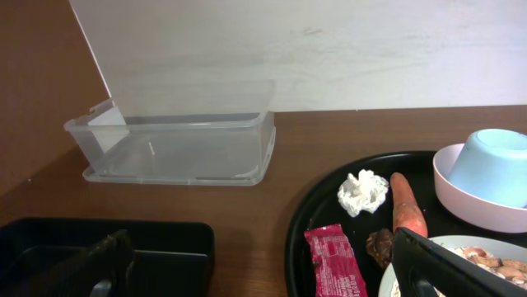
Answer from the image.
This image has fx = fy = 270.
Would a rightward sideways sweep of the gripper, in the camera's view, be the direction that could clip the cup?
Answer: yes
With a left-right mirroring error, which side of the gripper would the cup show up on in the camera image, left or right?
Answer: left
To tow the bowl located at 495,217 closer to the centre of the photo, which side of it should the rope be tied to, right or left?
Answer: left
